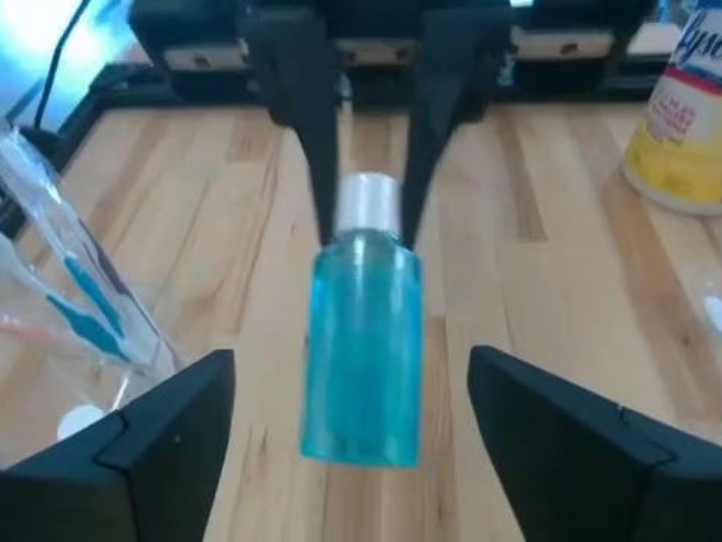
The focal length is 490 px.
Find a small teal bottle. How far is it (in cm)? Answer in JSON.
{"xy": [364, 333], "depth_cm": 14.5}
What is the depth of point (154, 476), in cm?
6.3
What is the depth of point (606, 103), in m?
0.530
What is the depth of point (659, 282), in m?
0.373
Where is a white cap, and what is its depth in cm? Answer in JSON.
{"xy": [367, 196], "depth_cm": 15.8}
